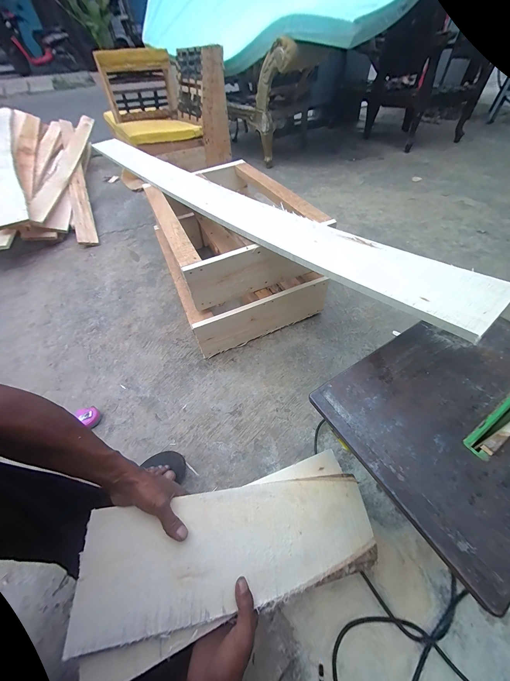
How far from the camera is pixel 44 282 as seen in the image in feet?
3.561

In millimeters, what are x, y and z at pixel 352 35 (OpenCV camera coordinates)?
(446, -1395, 1098)

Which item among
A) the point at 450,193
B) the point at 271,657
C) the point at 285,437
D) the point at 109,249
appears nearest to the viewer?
the point at 271,657

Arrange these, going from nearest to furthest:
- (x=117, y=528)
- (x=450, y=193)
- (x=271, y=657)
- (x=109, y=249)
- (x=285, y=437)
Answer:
(x=117, y=528), (x=271, y=657), (x=285, y=437), (x=109, y=249), (x=450, y=193)

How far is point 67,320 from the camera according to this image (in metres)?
0.931

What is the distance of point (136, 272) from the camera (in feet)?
3.702

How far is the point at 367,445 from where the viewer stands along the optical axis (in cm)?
39.1

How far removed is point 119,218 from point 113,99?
0.872m

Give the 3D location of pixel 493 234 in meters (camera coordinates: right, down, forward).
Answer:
(1.124, -0.499, 1.129)

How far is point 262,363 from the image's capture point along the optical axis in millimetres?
785

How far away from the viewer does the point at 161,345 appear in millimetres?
847

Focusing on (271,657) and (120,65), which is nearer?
(271,657)

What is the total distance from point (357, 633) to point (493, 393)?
48.7 centimetres

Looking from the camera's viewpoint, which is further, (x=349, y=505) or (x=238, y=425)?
(x=238, y=425)

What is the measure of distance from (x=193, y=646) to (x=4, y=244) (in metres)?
1.512

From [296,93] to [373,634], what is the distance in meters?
2.399

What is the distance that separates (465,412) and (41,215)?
1720 mm

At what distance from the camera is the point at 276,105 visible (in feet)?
5.111

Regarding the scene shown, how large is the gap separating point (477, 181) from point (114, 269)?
7.155 feet

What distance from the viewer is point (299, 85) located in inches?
59.49

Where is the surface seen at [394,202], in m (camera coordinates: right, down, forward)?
(0.802, -0.795, 1.377)

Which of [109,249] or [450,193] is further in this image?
[450,193]

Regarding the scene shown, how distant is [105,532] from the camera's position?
0.360 metres
